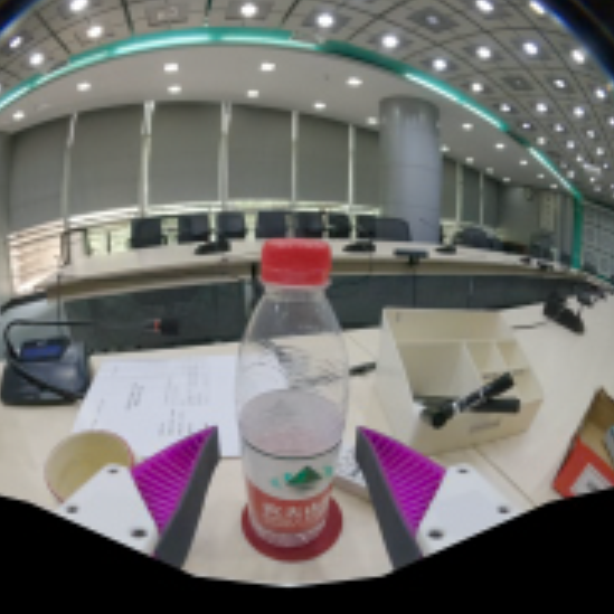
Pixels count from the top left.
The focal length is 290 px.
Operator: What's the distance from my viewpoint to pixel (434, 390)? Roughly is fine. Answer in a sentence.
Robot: It's 0.4 m away.
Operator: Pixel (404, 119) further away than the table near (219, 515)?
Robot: yes
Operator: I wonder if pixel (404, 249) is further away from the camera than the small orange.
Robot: I can't spot any small orange.
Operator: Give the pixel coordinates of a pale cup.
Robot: (88, 464)
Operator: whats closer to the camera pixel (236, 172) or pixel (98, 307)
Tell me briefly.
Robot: Pixel (98, 307).
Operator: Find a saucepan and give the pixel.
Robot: I don't see any saucepan in this image.
